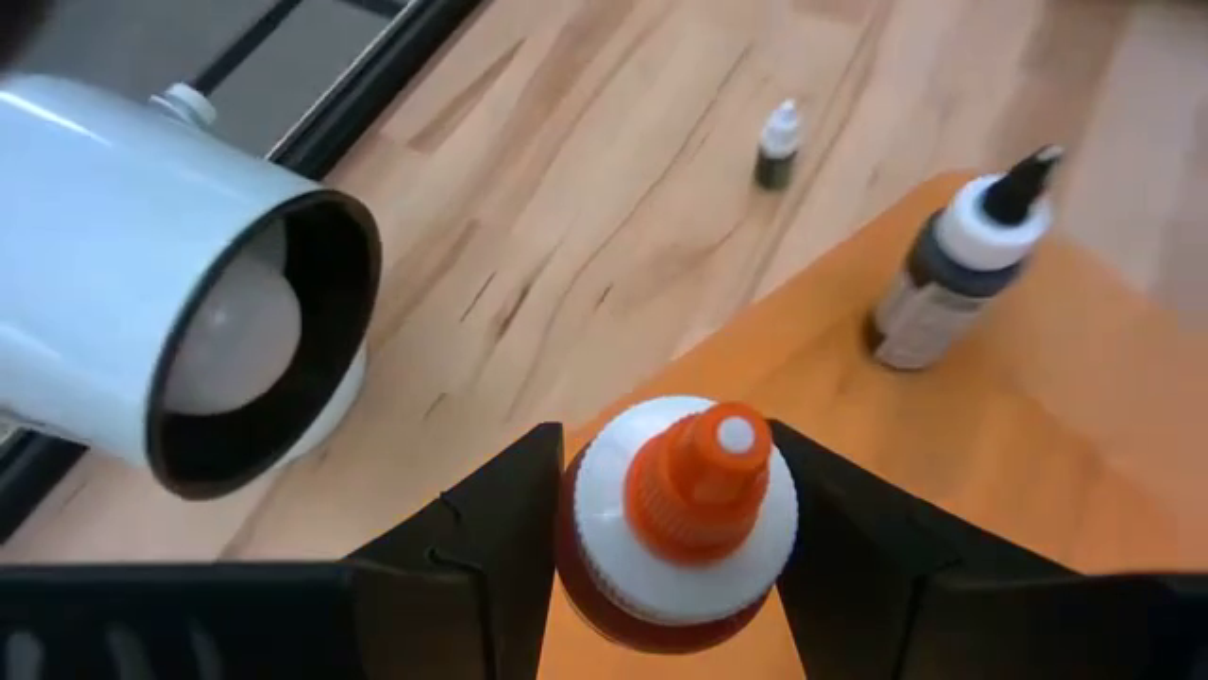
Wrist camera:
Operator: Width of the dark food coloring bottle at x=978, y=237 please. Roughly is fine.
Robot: About 0.03 meters.
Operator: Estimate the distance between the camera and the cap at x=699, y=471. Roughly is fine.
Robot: About 0.07 meters.
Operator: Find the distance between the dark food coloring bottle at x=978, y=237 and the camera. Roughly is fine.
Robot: About 0.19 meters.
